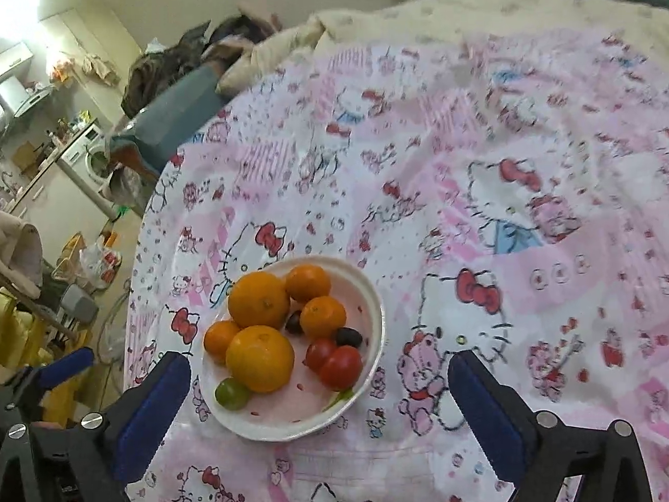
The patterned cloth @ (536, 202) is how far from the small red tomato @ (341, 371)? Tell me briefly. Answer: Just about 251 mm.
Is the small red tomato @ (341, 371) small enough across to fit a 25 mm opening? Answer: no
